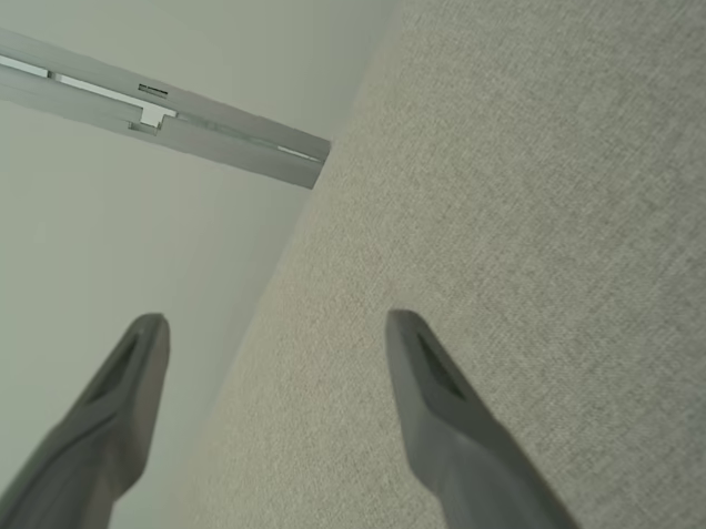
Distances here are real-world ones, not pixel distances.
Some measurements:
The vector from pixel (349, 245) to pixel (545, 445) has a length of 17.2 centimetres.
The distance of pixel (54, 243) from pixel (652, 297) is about 67.1 centimetres.
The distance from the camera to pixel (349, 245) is 32.5 centimetres.
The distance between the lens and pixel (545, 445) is 18.0 centimetres.
